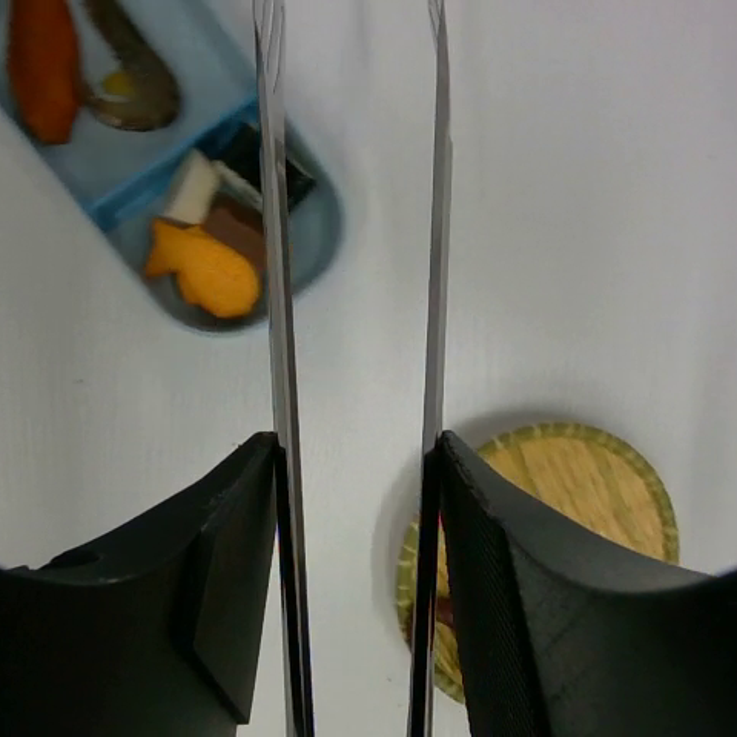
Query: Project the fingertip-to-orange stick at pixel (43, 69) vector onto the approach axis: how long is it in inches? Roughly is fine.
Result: 8
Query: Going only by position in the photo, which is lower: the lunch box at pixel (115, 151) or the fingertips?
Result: the fingertips
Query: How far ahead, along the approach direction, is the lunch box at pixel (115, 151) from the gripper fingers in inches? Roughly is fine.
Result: 7
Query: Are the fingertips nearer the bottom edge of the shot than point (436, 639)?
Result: no
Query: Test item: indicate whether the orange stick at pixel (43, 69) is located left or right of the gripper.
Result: left
